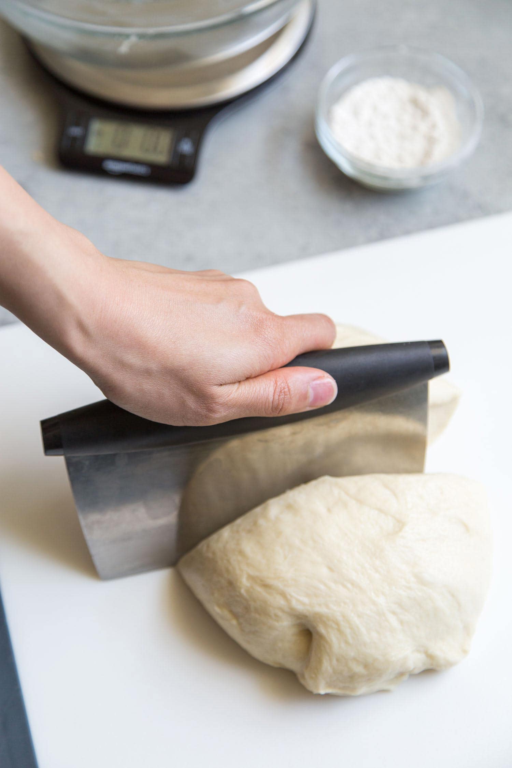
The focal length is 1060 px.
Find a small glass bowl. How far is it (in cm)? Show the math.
Location: (413, 73)
Endpoints: (316, 117), (482, 107)
Size in the image = sqrt((482 - 316)^2 + (117 - 107)^2) = 166 px
Actual size: about 8.9 cm
Distance = focal length * actual size / size in the image = 1060 * 8.9 / 166 = 56.8 cm
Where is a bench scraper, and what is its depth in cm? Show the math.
Location: (238, 455)
Endpoints: (78, 507), (446, 369)
Size in the image = sqrt((446 - 78)^2 + (507 - 369)^2) = 393 px
Actual size: about 14.9 cm
Distance = focal length * actual size / size in the image = 1060 * 14.9 / 393 = 40.2 cm
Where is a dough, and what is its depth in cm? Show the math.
Location: (351, 578)
Endpoints: (199, 597), (489, 560)
Size in the image = sqrt((489 - 199)^2 + (597 - 560)^2) = 292 px
Actual size: about 10.8 cm
Distance = focal length * actual size / size in the image = 1060 * 10.8 / 292 = 39.2 cm
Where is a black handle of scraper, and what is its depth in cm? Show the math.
Location: (341, 366)
Endpoints: (44, 445), (446, 356)
Size in the image = sqrt((446 - 44)^2 + (445 - 356)^2) = 412 px
Actual size: about 14.9 cm
Distance = focal length * actual size / size in the image = 1060 * 14.9 / 412 = 38.3 cm
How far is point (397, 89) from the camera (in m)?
0.558
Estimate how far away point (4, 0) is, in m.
0.496
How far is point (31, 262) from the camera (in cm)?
33.4
